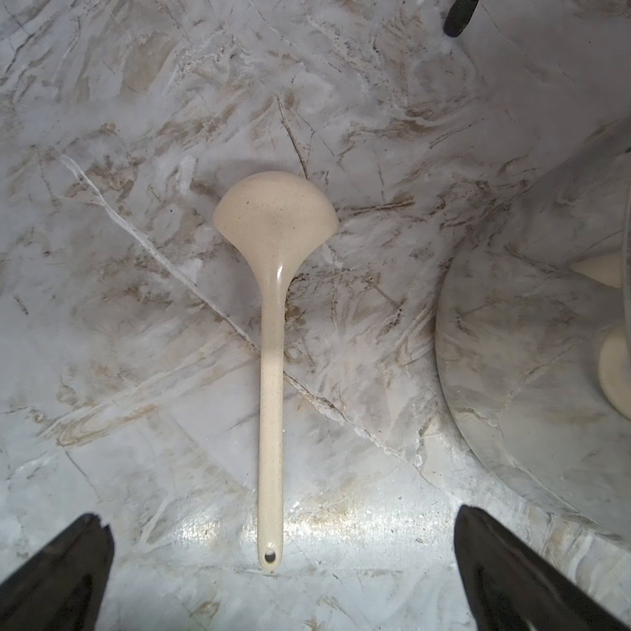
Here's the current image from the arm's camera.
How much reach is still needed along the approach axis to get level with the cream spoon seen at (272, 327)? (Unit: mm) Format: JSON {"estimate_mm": 148}
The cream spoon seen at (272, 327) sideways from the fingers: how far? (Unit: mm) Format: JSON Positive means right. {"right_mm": -7}
